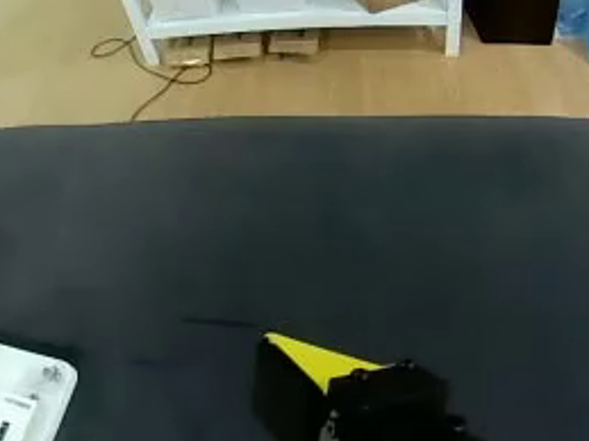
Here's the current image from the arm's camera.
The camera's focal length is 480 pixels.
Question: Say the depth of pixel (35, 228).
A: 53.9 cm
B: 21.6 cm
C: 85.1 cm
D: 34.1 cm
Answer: D

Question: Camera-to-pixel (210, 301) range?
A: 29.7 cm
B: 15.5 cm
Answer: A

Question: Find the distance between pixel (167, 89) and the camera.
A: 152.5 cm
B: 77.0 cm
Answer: A

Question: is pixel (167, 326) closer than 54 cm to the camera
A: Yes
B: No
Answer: A

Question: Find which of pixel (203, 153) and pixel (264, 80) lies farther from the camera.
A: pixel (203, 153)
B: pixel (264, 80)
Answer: B

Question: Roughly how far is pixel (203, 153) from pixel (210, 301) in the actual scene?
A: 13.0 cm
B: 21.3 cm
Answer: A

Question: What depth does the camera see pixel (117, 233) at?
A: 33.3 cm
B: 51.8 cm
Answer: A

